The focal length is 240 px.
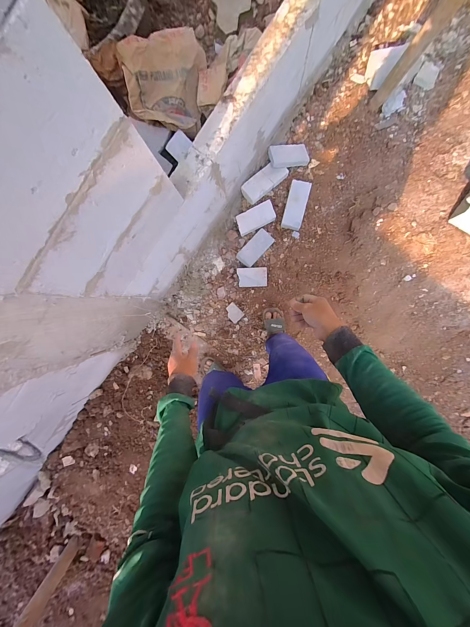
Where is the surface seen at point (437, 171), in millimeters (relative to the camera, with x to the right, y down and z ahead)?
(867, -606, 1031)

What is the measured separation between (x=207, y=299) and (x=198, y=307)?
0.236 feet

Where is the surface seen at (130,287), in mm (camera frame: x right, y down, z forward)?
(-413, -101, 953)

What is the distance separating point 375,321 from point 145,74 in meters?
1.419

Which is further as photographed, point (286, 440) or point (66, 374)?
point (66, 374)

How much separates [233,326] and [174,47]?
1.211 m

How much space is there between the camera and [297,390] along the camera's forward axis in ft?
1.574

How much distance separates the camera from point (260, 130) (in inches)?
40.80

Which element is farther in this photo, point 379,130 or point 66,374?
point 379,130

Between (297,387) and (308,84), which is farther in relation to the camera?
(308,84)

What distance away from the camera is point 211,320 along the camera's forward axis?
142.3 cm

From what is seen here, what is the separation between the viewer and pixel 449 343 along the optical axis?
3.648 ft

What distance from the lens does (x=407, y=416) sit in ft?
1.163

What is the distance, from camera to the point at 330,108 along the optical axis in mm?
1242

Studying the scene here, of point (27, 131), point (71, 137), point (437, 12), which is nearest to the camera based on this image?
point (27, 131)

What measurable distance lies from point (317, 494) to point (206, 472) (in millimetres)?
171

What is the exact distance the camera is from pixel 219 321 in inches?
55.86

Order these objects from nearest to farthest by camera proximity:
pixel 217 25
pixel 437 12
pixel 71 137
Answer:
pixel 71 137 → pixel 437 12 → pixel 217 25

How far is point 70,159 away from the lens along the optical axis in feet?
1.433

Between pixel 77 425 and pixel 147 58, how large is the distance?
1738 millimetres

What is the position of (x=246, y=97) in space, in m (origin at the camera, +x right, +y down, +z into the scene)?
(0.039, -0.746, 0.831)

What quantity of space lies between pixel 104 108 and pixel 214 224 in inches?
33.60

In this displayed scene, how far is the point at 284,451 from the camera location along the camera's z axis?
29.2cm
